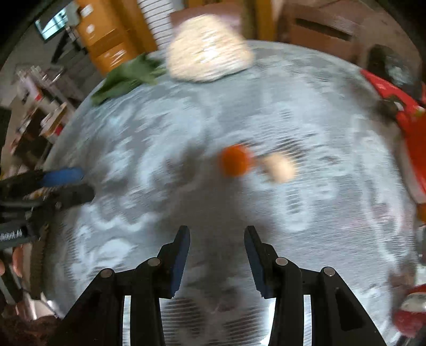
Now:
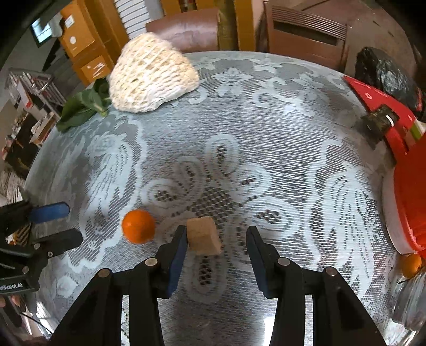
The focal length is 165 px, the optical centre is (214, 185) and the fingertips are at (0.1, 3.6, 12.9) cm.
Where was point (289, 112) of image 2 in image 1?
[324, 93]
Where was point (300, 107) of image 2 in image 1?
[332, 90]
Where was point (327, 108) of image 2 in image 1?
[352, 92]
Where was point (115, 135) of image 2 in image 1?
[174, 99]
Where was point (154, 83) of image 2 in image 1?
[219, 57]
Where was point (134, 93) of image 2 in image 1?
[197, 63]
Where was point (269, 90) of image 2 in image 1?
[307, 75]
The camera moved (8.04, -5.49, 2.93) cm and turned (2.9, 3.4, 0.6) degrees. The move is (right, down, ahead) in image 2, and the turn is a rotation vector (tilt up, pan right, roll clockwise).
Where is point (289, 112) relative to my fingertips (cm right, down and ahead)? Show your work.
In image 1: (324, 93)
Lens distortion: too large to triangulate
Depth ≈ 20.9 cm
Right of the camera ≈ 11.2 cm
Down from the camera ≈ -10.8 cm
Offset = (right, down, depth) - fingertips = (11.2, -10.8, 20.9) - (0.1, 3.6, 12.9) = (11.1, -14.4, 8.0) cm
Is that point where the fingertips would close? no
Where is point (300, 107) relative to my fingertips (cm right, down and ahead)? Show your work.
In image 1: (332, 90)
Lens distortion: too large to triangulate
Depth ≈ 21.2 cm
Right of the camera ≈ 13.6 cm
Down from the camera ≈ -12.2 cm
Offset = (right, down, depth) - fingertips = (13.6, -12.2, 21.2) - (0.1, 3.6, 12.9) = (13.5, -15.8, 8.3) cm
Is that point where the fingertips would close? no
